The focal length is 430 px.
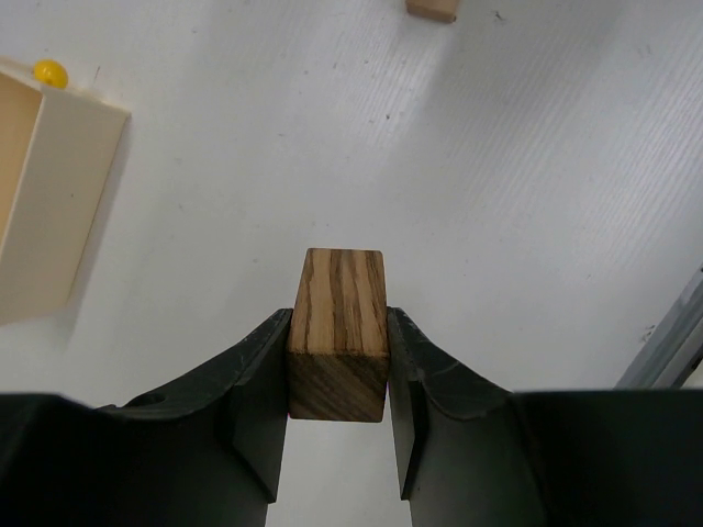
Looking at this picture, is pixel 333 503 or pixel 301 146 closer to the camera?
pixel 301 146

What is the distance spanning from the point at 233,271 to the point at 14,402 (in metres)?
0.29

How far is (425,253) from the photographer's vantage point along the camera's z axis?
28.9 centimetres

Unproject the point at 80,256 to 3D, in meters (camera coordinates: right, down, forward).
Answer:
(-0.213, -0.010, 0.331)

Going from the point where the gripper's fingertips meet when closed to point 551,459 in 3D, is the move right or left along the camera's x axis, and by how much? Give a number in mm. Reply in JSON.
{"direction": "right", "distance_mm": 20}

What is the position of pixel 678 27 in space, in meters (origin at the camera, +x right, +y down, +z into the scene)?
(0.186, -0.139, 0.245)

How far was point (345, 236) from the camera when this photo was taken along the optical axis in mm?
297

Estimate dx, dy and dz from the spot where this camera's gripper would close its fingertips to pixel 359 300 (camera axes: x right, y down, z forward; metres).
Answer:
(0.008, -0.006, -0.008)

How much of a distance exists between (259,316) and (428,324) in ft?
0.40

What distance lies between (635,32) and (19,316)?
0.44 metres

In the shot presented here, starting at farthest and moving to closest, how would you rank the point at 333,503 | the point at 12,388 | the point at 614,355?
the point at 12,388
the point at 333,503
the point at 614,355

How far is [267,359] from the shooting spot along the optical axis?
102 millimetres

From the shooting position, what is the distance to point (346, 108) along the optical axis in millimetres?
284

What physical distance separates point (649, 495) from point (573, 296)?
276mm

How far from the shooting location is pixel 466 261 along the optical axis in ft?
0.94

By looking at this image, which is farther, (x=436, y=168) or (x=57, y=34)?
(x=57, y=34)

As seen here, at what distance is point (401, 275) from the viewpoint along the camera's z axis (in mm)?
295

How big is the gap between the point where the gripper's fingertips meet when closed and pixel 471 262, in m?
0.16

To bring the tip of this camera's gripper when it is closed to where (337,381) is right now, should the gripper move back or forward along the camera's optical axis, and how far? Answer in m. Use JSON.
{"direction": "back", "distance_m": 0.024}

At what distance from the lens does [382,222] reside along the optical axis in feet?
0.96

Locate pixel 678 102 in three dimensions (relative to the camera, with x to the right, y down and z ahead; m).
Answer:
(0.191, -0.098, 0.250)

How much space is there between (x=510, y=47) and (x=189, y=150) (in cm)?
22.5

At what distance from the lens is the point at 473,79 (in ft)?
0.88

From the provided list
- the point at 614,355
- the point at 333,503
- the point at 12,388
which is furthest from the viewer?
the point at 12,388

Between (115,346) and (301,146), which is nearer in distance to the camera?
(301,146)

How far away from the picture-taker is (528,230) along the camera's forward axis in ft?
0.91

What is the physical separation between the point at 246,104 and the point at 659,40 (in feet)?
0.84
